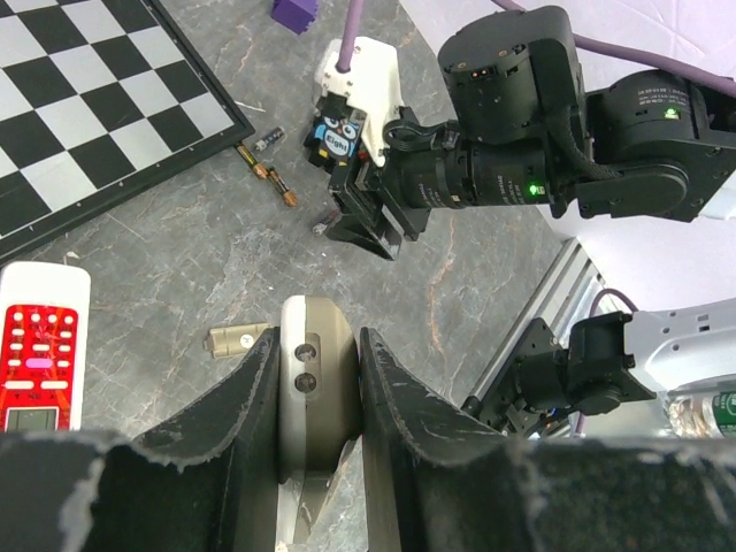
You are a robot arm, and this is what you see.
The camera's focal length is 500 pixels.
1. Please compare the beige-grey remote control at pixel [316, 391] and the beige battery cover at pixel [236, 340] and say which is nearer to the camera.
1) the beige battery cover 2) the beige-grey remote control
2
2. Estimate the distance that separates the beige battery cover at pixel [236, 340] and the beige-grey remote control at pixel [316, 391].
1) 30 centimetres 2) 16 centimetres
1
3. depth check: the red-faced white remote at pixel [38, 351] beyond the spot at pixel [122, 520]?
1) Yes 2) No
1
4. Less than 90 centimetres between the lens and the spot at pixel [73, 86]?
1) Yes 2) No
1
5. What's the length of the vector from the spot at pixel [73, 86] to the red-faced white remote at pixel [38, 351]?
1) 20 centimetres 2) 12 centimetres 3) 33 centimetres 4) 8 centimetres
1
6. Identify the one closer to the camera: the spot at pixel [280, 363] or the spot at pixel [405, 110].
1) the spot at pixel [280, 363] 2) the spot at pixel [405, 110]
1
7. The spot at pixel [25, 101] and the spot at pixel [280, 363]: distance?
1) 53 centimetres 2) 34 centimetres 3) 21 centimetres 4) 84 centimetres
2
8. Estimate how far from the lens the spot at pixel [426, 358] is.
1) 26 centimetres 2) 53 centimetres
2
